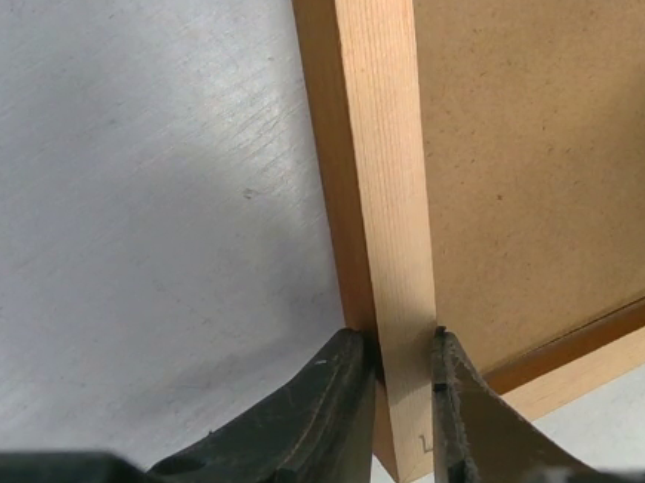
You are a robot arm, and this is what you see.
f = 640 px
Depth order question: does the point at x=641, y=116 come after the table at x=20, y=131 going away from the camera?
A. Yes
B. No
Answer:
A
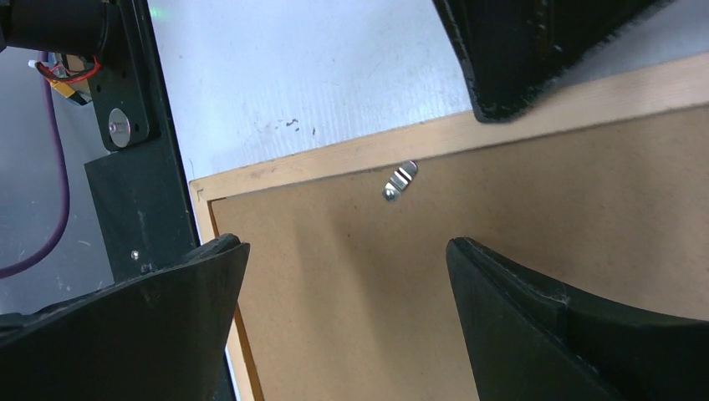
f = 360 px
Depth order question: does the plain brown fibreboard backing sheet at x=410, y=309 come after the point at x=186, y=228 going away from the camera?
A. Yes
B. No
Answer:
B
